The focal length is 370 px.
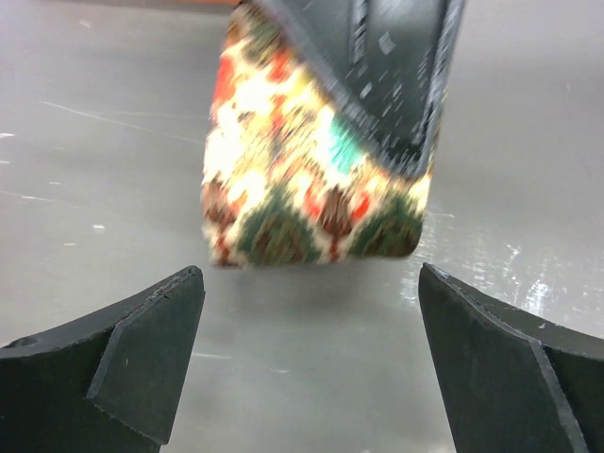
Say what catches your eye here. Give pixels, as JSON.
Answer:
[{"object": "rolled tie", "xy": [283, 189]}]

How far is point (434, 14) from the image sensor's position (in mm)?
91

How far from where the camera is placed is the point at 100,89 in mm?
272

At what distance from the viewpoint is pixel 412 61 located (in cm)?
9.4

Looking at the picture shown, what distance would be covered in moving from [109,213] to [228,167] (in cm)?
16.0

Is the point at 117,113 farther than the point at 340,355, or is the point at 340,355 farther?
the point at 117,113

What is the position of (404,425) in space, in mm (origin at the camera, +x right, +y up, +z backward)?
(45, -91, -167)

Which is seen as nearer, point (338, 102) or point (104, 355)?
point (104, 355)

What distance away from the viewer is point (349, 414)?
17.3 cm

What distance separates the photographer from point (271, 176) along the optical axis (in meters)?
0.109

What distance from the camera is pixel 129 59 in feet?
0.908

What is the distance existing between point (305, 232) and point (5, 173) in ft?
0.873

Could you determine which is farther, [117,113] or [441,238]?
[117,113]

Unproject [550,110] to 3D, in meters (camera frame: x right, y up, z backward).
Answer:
(0.136, 0.065, -0.203)

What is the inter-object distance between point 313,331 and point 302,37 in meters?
0.139

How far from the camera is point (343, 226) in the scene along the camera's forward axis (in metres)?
0.114

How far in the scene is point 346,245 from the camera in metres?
0.124

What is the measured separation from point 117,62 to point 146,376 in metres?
0.264
